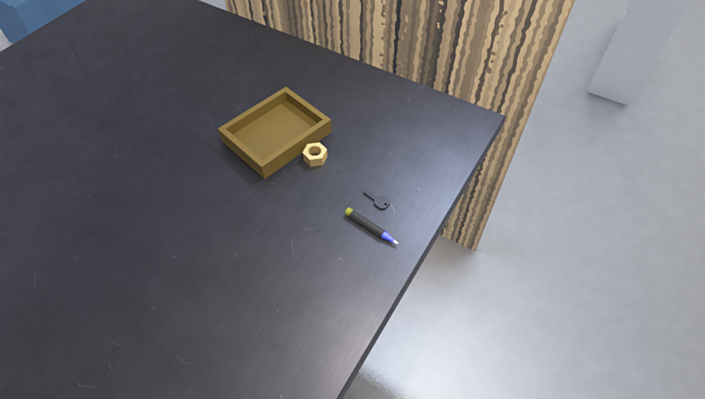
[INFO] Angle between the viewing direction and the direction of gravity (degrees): 36 degrees
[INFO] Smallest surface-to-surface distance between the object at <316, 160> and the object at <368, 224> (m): 0.095m
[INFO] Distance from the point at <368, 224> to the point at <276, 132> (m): 0.228m
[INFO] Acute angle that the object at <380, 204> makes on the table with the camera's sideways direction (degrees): 42 degrees
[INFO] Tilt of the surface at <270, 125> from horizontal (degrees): 0 degrees
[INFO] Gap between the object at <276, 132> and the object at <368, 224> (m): 0.131m
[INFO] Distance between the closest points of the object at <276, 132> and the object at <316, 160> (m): 0.005m
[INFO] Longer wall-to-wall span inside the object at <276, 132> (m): 0.121m
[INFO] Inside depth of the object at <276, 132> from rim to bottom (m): 0.019m
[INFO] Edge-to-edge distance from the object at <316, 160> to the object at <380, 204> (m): 0.080m
